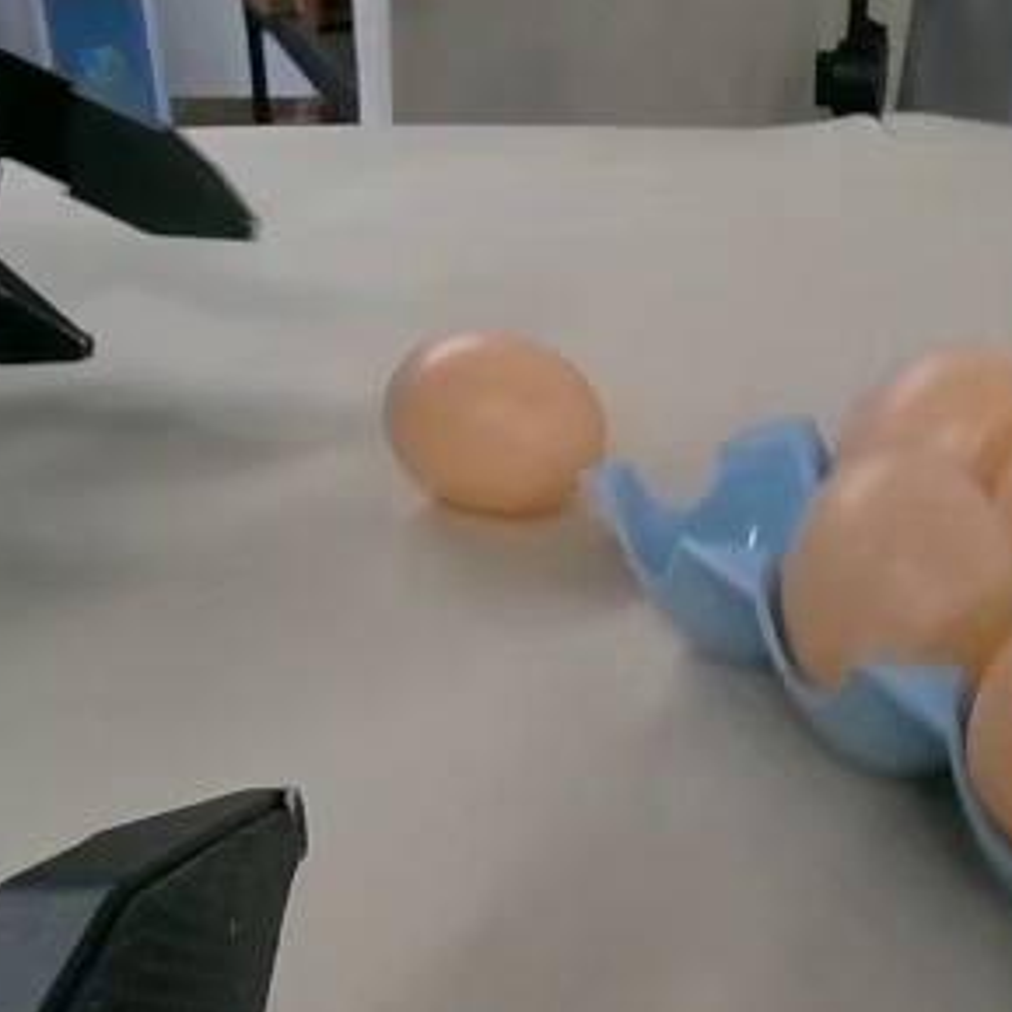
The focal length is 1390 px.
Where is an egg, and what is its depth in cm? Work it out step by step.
Pixel: (491, 414)
Edges: (386, 423), (604, 423)
Span in the image = 604 − 386 = 218 px
Physical span ≈ 5.0 cm
Distance from the camera = focal length × physical span / span in the image = 1390 × 5.0 / 218 = 31.9 cm
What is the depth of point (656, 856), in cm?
23.4
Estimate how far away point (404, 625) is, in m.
0.291
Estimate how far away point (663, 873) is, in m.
0.229
